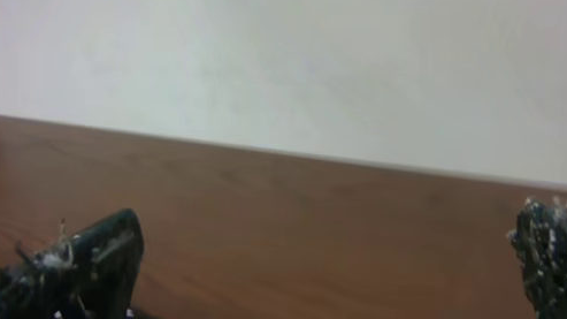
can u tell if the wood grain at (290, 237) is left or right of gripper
left
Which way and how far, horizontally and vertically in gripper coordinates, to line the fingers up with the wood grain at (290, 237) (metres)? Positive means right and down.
(-0.039, 0.261)
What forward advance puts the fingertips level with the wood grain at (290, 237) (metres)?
0.279
